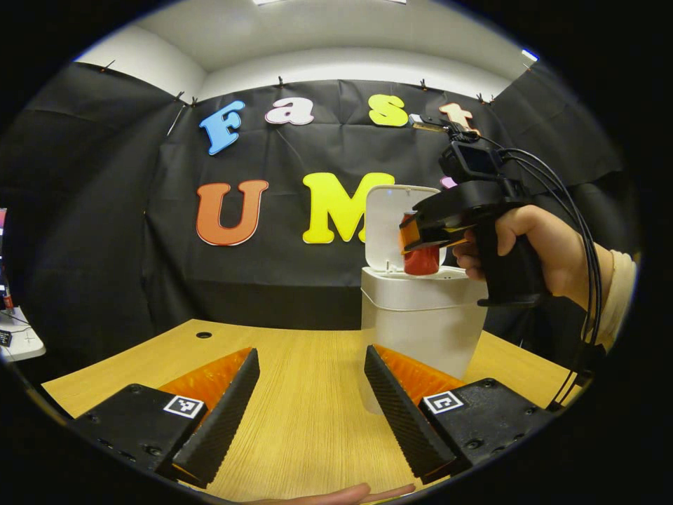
How far back from the lens is the white bin at (417,318) in m? -> Around 0.263 m
Pick the farther one: the wooden table at (301,421) or point (366,130). -> Point (366,130)
Along the viewing direction, how far away is point (294,285) in m? -> Around 0.747 m
How long would a straight line from the white bin at (417,318) to the wooden table at (301,421) be in m? -> Around 0.265 m
Report the depth value at point (371,211). In m, please. -> Around 0.447 m
